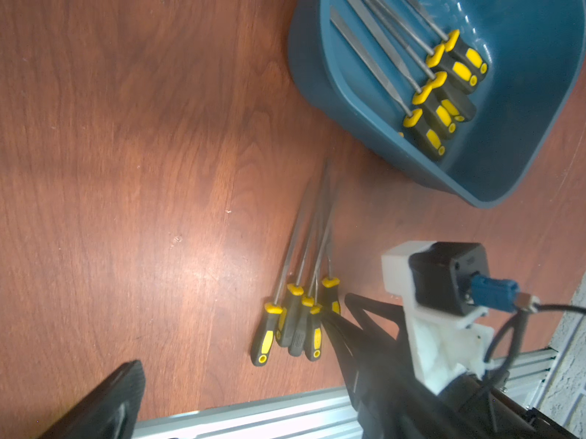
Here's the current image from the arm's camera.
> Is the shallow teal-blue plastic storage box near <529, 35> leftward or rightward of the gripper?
Confirmed: right.
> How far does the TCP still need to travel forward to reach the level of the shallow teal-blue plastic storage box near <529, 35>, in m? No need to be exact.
Estimated 0.20 metres.
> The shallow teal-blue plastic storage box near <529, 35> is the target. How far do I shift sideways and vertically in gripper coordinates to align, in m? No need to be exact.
Shift 0.24 metres to the right and 0.13 metres up.
